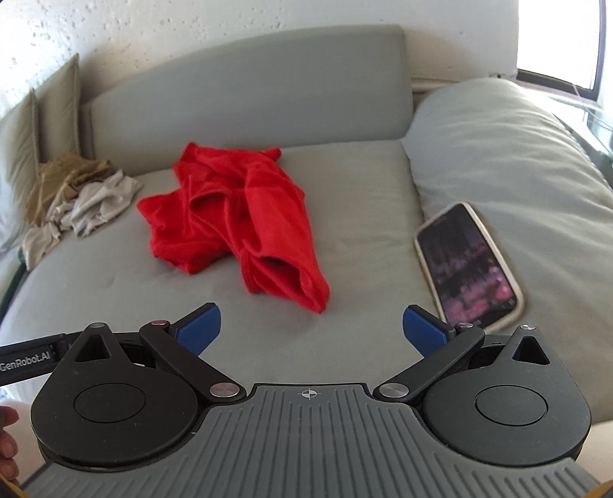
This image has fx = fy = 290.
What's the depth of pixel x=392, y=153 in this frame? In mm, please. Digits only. 486
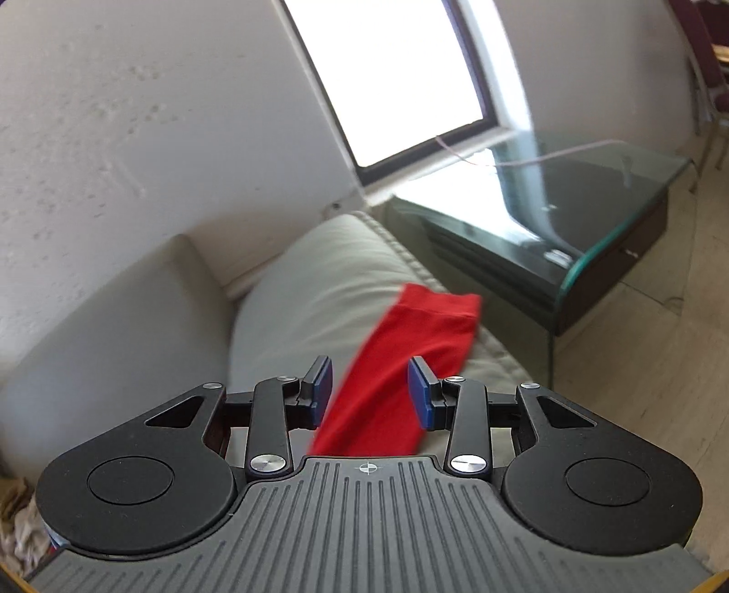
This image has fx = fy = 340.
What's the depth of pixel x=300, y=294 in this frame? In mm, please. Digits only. 419
